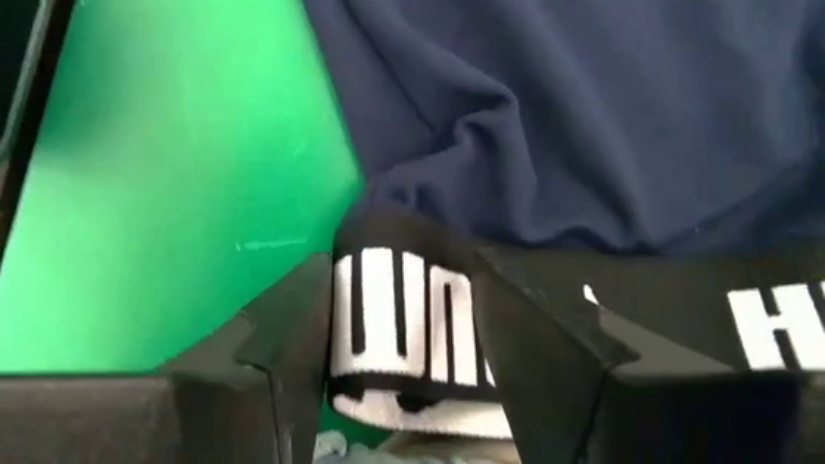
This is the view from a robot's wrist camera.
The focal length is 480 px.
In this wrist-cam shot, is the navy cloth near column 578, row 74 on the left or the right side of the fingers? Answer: right
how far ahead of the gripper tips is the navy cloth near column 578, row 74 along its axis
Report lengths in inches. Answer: 1.1
